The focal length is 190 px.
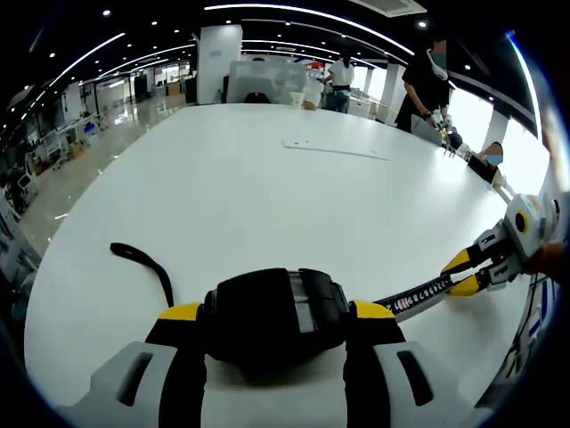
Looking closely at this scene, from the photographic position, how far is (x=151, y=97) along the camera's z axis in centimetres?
355.7

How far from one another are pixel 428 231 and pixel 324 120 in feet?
1.947

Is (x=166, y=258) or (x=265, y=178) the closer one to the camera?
(x=166, y=258)

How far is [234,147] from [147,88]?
583.6 cm

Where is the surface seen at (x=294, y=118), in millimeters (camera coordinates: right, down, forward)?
(48, -371, 636)

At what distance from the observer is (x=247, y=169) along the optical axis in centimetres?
31.3

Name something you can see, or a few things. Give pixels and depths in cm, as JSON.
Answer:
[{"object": "blade", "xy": [419, 297], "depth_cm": 15.7}, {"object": "tape measure case", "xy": [272, 312], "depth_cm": 7.0}]

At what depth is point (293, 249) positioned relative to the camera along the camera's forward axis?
20.2 centimetres

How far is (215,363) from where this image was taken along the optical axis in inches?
4.20

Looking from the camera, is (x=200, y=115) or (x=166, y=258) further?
(x=200, y=115)

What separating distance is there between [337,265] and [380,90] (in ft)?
21.227

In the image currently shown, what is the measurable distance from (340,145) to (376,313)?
0.463m

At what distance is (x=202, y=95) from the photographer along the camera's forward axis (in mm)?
3548

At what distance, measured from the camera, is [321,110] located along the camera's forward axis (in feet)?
2.842

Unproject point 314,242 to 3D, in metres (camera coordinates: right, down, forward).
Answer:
(0.038, 0.029, 0.211)

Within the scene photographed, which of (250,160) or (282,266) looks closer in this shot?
(282,266)

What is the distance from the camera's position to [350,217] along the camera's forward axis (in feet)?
0.825

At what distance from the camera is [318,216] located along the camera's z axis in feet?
0.805
